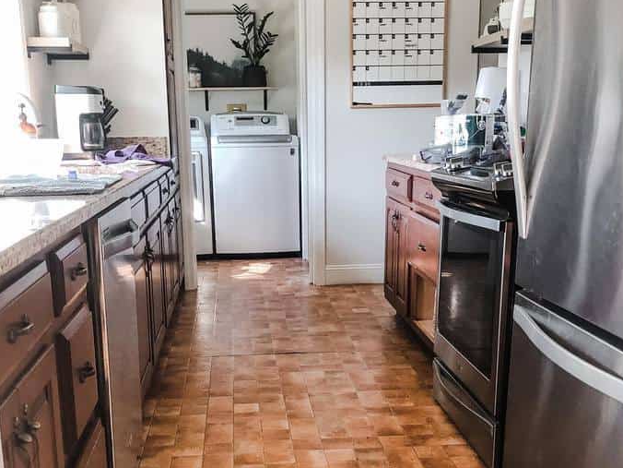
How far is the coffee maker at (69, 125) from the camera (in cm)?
352.9
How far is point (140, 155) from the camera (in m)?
3.496
